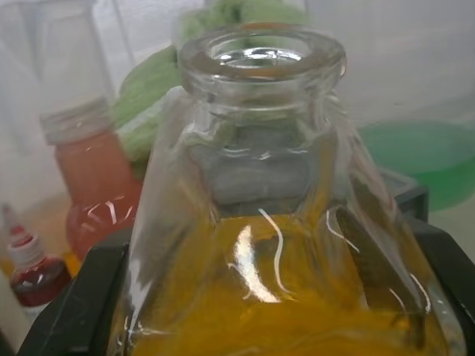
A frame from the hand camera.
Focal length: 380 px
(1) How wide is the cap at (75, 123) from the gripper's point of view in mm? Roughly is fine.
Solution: Approximately 17 mm.
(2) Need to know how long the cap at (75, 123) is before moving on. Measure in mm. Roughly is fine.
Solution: I make the cap at (75, 123) about 37 mm.
